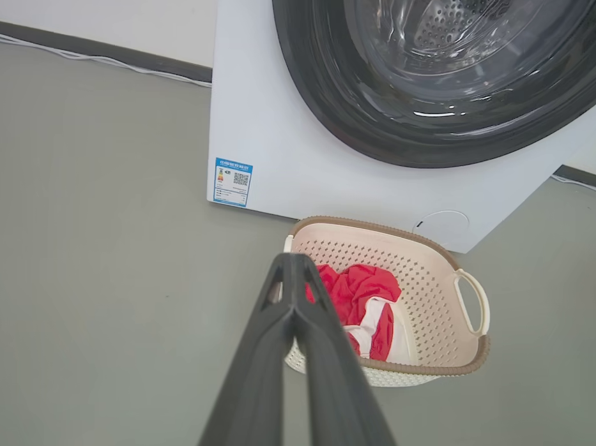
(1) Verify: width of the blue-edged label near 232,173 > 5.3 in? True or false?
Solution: false
